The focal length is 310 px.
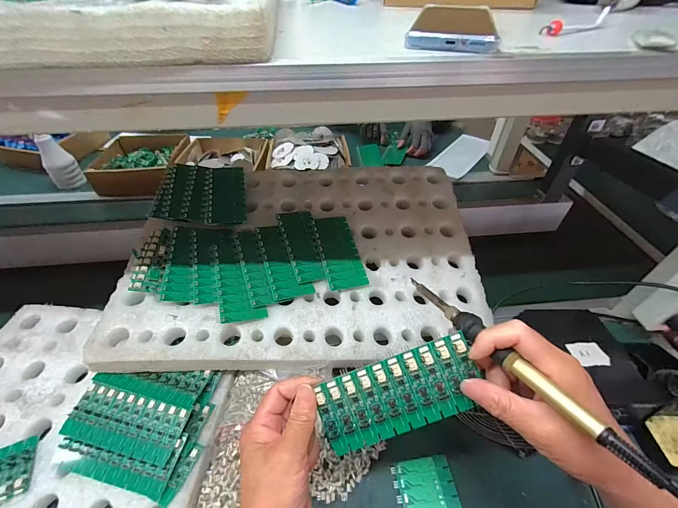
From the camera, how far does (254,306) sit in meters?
0.438

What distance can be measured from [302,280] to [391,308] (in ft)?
0.459

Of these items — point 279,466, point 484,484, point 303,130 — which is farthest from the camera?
point 303,130

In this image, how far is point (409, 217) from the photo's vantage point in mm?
563

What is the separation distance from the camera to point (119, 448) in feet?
1.160

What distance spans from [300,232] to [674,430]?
56.7 cm

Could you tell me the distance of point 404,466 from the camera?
15.00 inches

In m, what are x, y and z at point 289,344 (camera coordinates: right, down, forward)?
(-0.067, 0.123, 0.425)

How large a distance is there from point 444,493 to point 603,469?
21.6cm

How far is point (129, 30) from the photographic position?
211 mm

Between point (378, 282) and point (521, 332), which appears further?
point (378, 282)

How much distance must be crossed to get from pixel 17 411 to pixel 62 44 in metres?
0.447

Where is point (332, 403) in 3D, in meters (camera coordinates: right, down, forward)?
(-0.005, 0.130, 0.270)

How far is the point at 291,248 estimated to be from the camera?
1.626ft

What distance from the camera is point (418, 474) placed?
14.72 inches

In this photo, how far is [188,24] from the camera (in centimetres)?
21.2

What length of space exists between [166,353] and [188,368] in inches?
1.32

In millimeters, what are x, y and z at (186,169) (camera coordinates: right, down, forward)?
(-284, -157, 580)

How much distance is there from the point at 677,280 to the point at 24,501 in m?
0.842

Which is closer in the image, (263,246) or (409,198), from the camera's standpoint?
(263,246)

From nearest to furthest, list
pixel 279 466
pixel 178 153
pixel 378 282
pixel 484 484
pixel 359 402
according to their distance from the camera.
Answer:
pixel 279 466
pixel 359 402
pixel 484 484
pixel 378 282
pixel 178 153

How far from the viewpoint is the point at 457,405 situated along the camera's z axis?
0.259 meters

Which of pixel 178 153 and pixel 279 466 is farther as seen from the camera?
pixel 178 153
